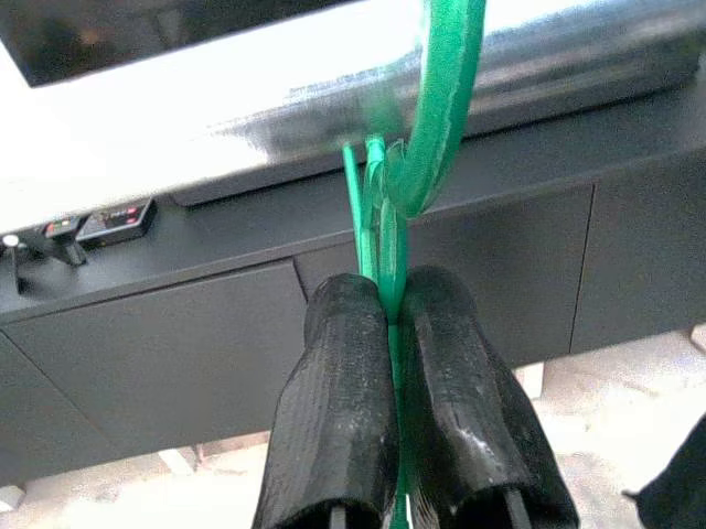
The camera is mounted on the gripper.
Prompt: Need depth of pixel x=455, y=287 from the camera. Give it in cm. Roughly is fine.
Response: Roughly 8cm from the viewpoint.

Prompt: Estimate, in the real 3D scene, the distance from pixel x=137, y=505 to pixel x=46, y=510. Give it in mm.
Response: Close to 202mm.

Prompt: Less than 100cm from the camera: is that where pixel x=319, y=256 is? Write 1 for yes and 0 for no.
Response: 1

